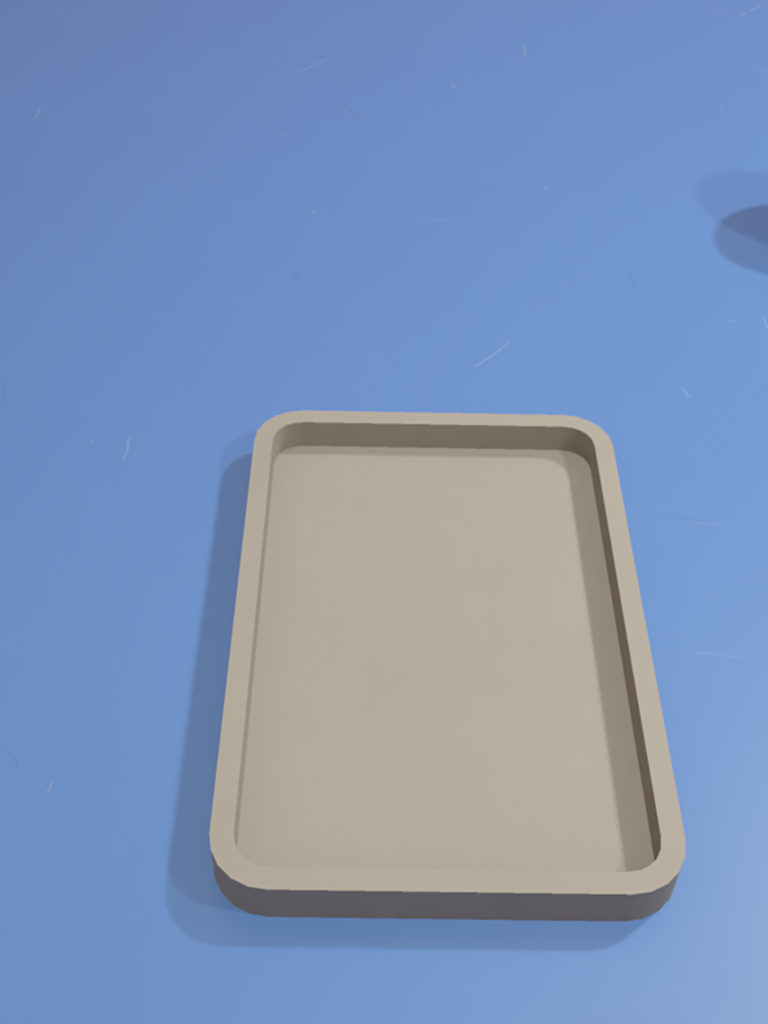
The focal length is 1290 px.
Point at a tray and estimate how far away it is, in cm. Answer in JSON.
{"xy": [441, 678], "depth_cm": 39.4}
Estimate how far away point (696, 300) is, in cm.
54.3
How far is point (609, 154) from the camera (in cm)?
63.0
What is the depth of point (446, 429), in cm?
46.3
